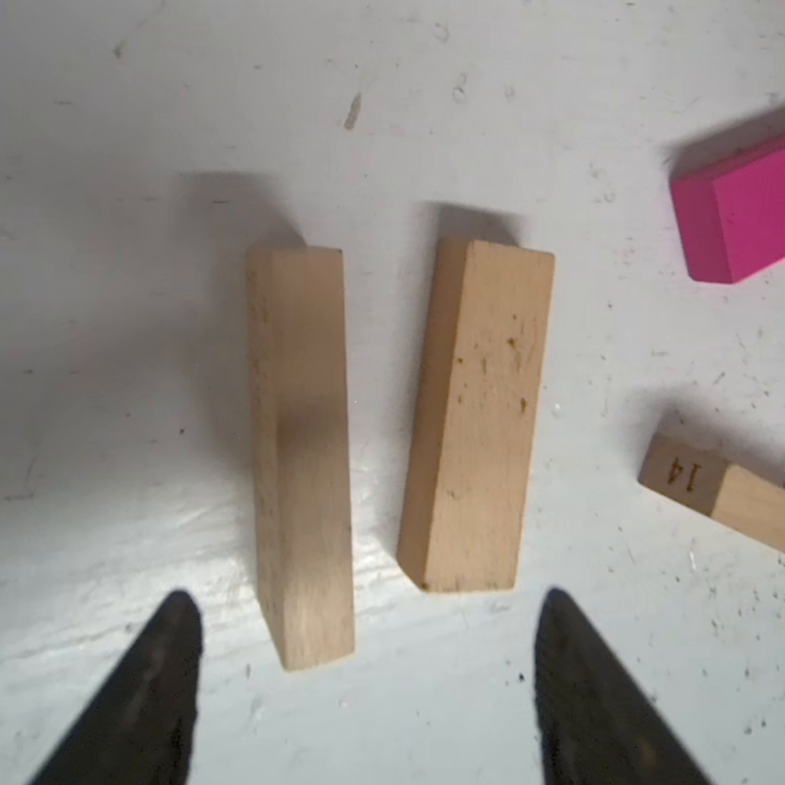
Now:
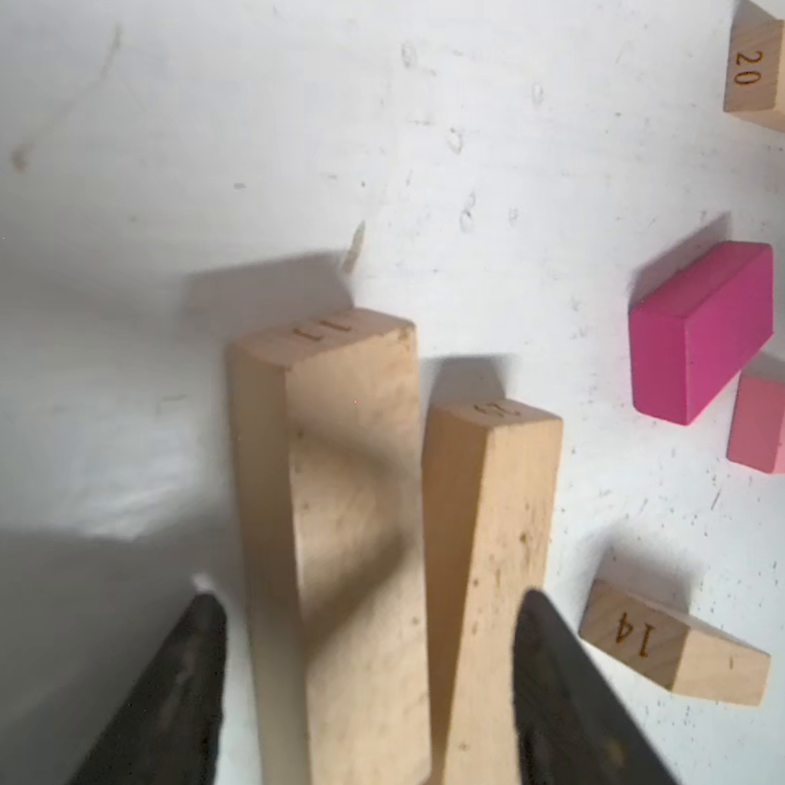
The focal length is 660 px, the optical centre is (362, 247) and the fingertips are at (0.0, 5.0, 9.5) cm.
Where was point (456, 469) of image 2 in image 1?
[448, 279]
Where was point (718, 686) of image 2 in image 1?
out of view
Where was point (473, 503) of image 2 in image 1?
[457, 298]
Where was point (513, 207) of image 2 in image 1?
[509, 85]
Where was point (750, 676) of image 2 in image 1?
out of view
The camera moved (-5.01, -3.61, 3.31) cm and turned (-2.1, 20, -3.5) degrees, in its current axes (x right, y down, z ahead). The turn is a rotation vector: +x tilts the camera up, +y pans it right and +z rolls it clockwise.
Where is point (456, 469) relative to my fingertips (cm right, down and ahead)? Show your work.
Match in image 1: (448, 279)
Lens distortion: small
Without the rotation = (448, 279) rotated by (2.1, -20, 3.5) degrees = (213, 253)
Shift in x = 213 - 456 = -243 px
Pixels from centre = 213 - 362 = -149 px
Depth = (focal length × move right - pixels from centre × move ahead) / shift = (660 × (-5.01) - (-149) × 3.31) / (-243) = (-3306.6 - (-493.19)) / (-243) = -2813.41 / (-243) = 11.6 cm
Right of the camera ≈ 1.7 cm
Down from the camera ≈ 3.7 cm
From the fingertips = (right, down, depth) - fingertips = (1.7, 3.7, 11.6) - (0.0, 5.0, 9.5) = (1.7, -1.3, 2.1) cm
Between the fingers? no
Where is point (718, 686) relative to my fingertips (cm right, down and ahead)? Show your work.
Match in image 1: out of view, so can't triangulate
Depth by eye ≈ 17.4 cm
Right of the camera ≈ 9.4 cm
Down from the camera ≈ 10.9 cm
From the fingertips = (right, down, depth) - fingertips = (9.4, 10.9, 17.4) - (0.0, 5.0, 9.5) = (9.4, 5.9, 7.9) cm
Between the fingers? no
